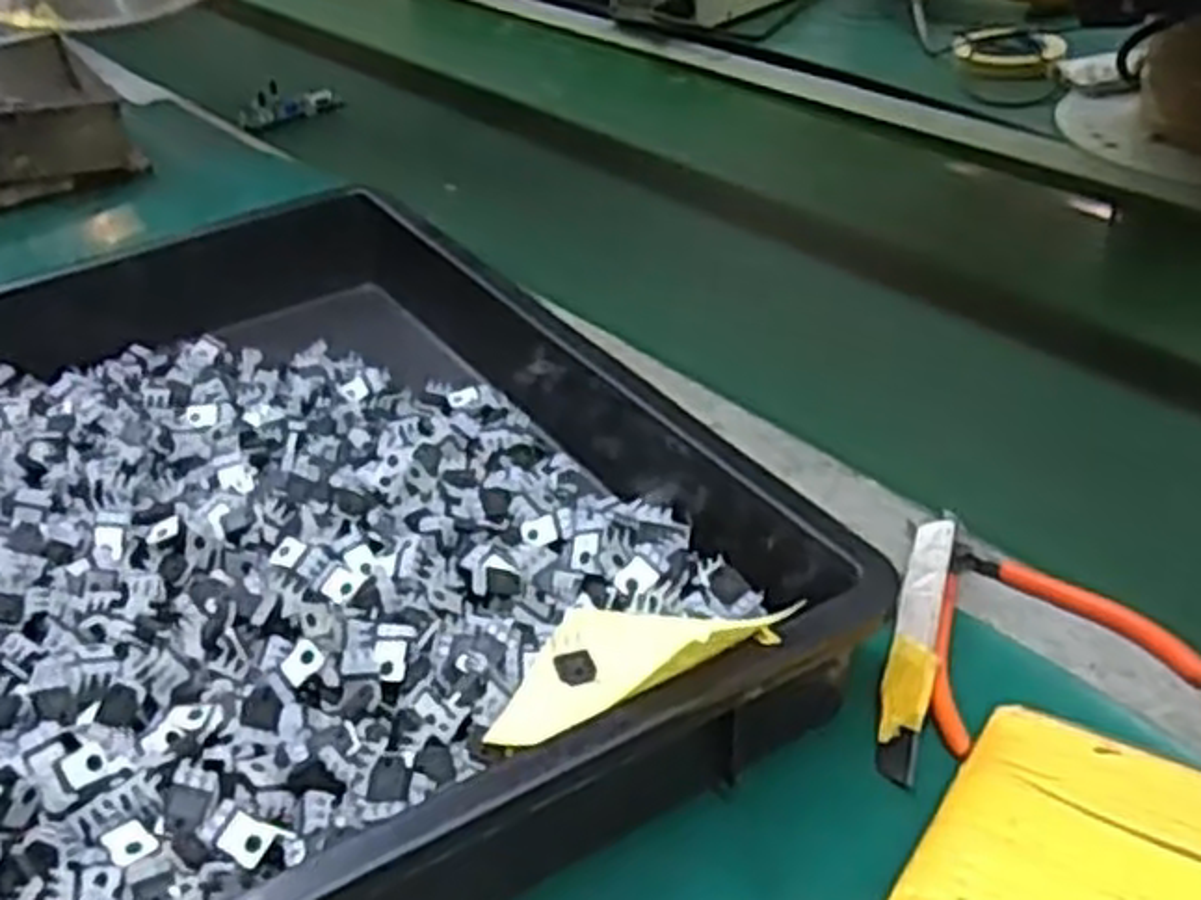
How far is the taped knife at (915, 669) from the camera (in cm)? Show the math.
Edges: (943, 517), (886, 779)
True span across the line of sight: about 11.8 cm
Apparent span = sqrt((943 - 886)^2 + (779 - 517)^2) = 268 px
Focal length: about 1220 px
Distance = focal length * true span / apparent span = 1220 * 11.8 / 268 = 53.7 cm
